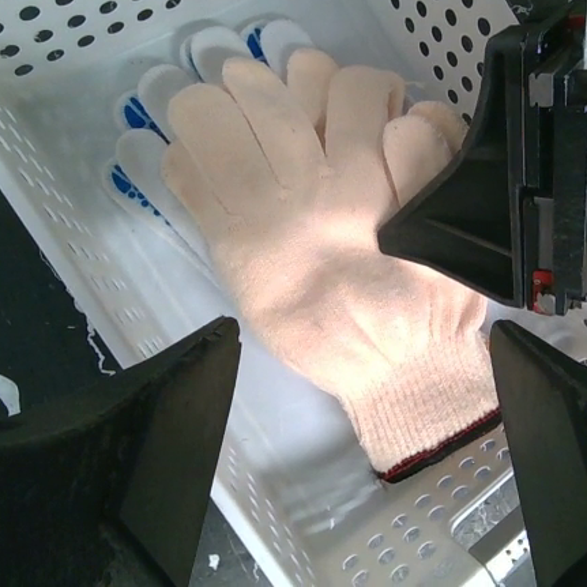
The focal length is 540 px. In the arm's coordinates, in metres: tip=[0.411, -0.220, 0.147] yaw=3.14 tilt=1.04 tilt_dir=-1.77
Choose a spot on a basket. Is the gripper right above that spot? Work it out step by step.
Basket: at (42, 41)
Where the gripper would land: (301, 334)
Gap right in the picture: about -0.113 m
Gap up in the picture: about 0.123 m
Picture right, in the arm's axes = (cos(yaw), sin(yaw)) = (cos(3.14), sin(3.14)) = (-1.000, 0.002)
Picture up, in the arm's axes = (-sin(yaw), cos(yaw)) = (-0.002, -1.000)
Move = gap right * picture right + gap up * picture up = -0.113 * (-1.000, 0.002) + 0.123 * (-0.002, -1.000) = (0.113, -0.123) m
New position = tip + move = (0.411, -0.220) + (0.113, -0.123) = (0.524, -0.343) m
Length of the move = sqrt(0.113^2 + (-0.123)^2) = 0.167 m
Lined up (within 0.02 m)? 0.167 >= 0.02, so no
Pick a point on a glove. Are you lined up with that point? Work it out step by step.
Glove: at (290, 206)
Where the gripper would land: (301, 334)
Gap right in the picture: about -0.006 m
Gap up in the picture: about 0.058 m
Picture right, in the arm's axes = (cos(yaw), sin(yaw)) = (cos(3.14), sin(3.14)) = (-1.000, 0.002)
Picture up, in the arm's axes = (-sin(yaw), cos(yaw)) = (-0.002, -1.000)
Move = gap right * picture right + gap up * picture up = -0.006 * (-1.000, 0.002) + 0.058 * (-0.002, -1.000) = (0.006, -0.058) m
New position = tip + move = (0.411, -0.220) + (0.006, -0.058) = (0.417, -0.278) m
Length of the move = sqrt(0.006^2 + (-0.058)^2) = 0.058 m
Lined up (within 0.02 m)? 0.058 >= 0.02, so no
